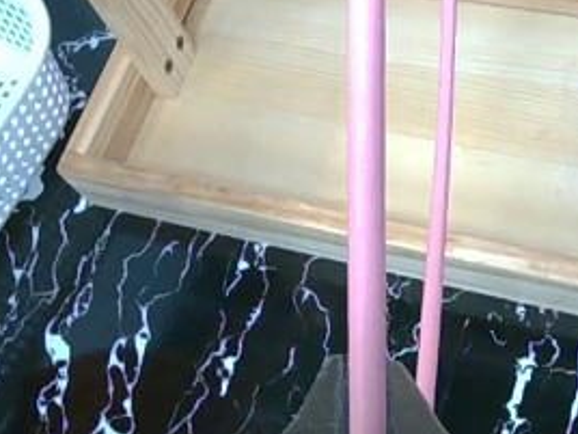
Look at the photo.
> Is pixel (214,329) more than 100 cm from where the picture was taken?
No.
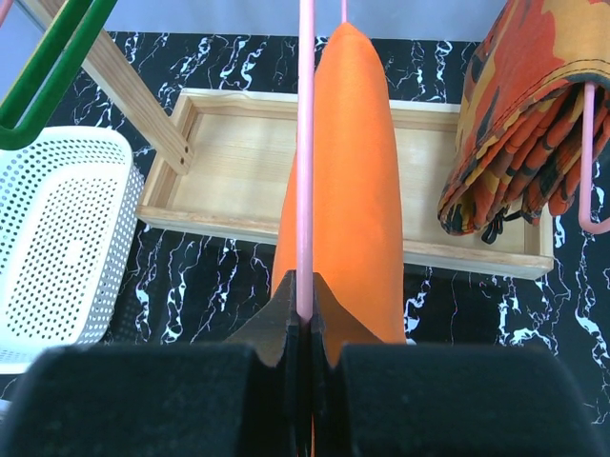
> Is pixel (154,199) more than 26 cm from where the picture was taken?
Yes.
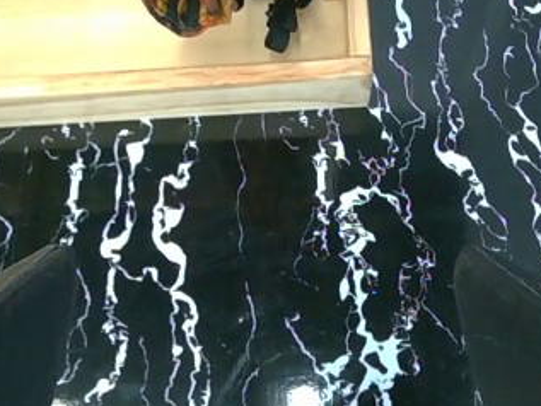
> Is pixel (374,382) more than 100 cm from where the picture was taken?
No.
